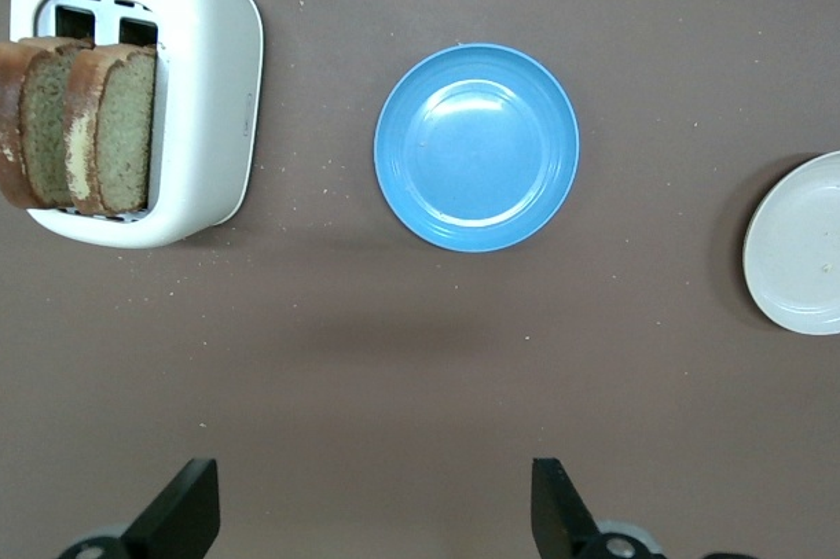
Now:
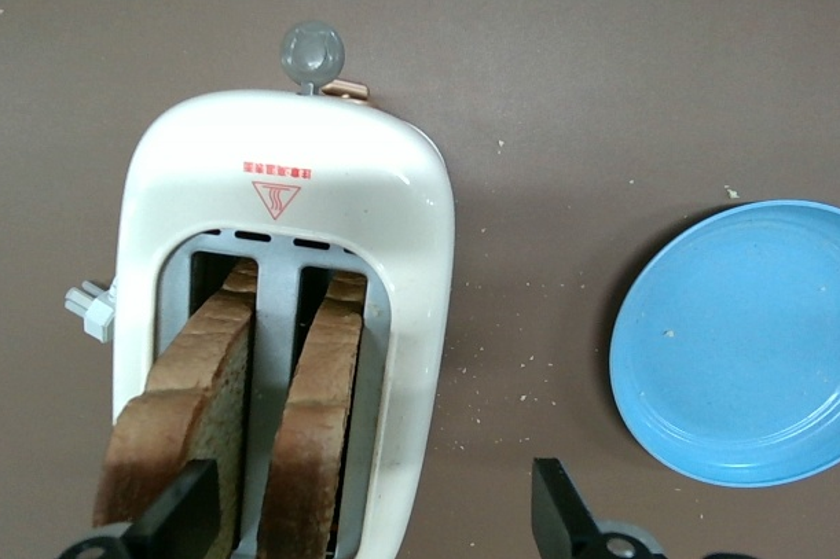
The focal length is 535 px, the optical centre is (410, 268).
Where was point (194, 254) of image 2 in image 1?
[56, 7]
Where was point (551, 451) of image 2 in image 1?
[347, 234]
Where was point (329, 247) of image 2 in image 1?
[134, 6]
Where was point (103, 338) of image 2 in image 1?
hidden
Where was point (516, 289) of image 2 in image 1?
[316, 110]
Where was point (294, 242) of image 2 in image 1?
[114, 2]
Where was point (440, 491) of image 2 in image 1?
[270, 263]
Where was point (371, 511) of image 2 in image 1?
[164, 172]
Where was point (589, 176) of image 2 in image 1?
[363, 29]
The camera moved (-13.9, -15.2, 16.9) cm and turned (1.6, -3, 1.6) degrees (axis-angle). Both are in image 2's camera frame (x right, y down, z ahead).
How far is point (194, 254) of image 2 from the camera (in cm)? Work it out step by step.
Same point in image 1: (56, 7)
Lens distortion: small
Without the rotation = (56, 7) rotated by (-1.6, 3, -1.6) degrees = (93, 42)
Disparity in y = 42 − 254 = -212 px
Pixels from centre = 42 − 268 = -226 px
Depth = (focal length × move down − pixels from centre × move ahead) ÷ disparity = (535 × (-15.2) − (-226) × 16.9) ÷ (-212) = (-8132 − (-3819.4)) ÷ (-212) = -4312.6 ÷ (-212) = 20.3 cm
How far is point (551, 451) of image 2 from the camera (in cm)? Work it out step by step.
Same point in image 1: (347, 234)
Lens distortion: small
Without the rotation = (347, 234) rotated by (-1.6, 3, -1.6) degrees = (375, 250)
Disparity in y = 250 − 451 = -201 px
Pixels from centre = 250 − 268 = -18 px
Depth = (focal length × move down − pixels from centre × move ahead) ÷ disparity = (535 × (-15.2) − (-18) × 16.9) ÷ (-201) = (-8132 − (-304.2)) ÷ (-201) = -7827.8 ÷ (-201) = 38.9 cm
